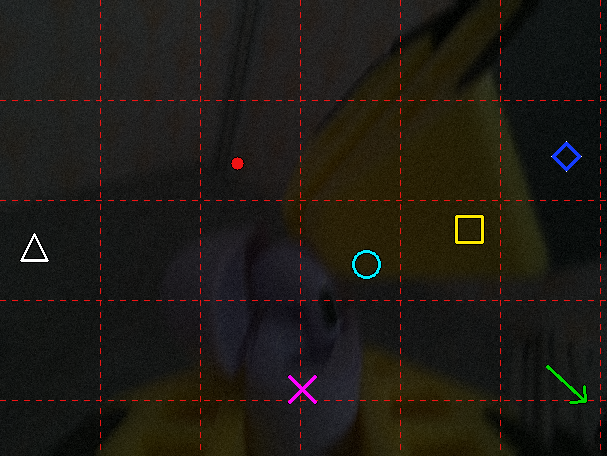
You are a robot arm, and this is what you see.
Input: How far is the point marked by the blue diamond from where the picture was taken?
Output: 5.8 cm.
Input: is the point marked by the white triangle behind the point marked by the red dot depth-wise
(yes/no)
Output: No.
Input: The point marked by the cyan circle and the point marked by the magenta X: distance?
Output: 2.5 cm.
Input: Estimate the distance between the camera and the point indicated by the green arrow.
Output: 51.1 cm.
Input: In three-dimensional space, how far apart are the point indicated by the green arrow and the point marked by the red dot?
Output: 76.0 cm.
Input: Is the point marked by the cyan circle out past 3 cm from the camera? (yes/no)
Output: Yes.
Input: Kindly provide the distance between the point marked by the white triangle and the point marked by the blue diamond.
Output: 56.6 cm.
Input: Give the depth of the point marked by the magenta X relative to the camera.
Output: 5.6 cm.
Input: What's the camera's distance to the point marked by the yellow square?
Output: 6.0 cm.
